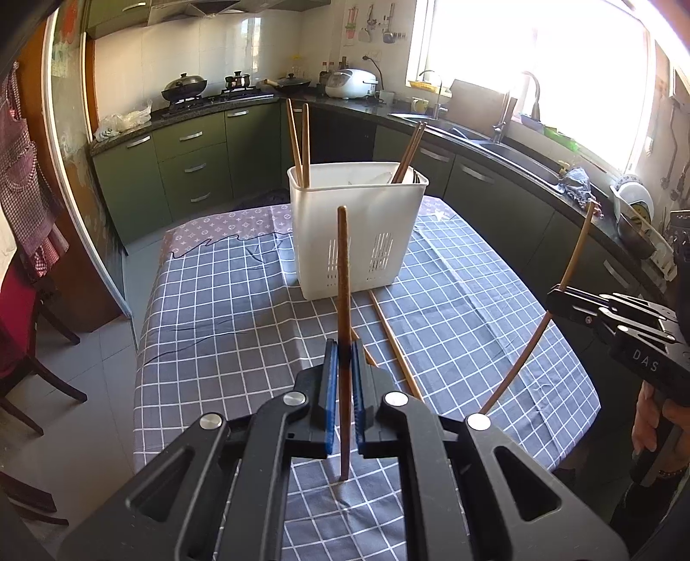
| measured depth of the spot at (261, 438) | 6.1 centimeters |
| depth order the spot at (477, 274) vs the spot at (475, 95) - farther | the spot at (475, 95) |
| viewer distance to the spot at (208, 411) | 22.4 centimeters |
| the spot at (249, 161) distance to camera | 163.0 centimeters |
| direct distance the spot at (477, 274)–the spot at (249, 161) | 171.5 centimeters |
| closer to camera (the spot at (183, 96) vs the spot at (332, 362)) | the spot at (332, 362) |
| 3D dist the spot at (475, 95) to the spot at (208, 411) | 162.5 centimeters |
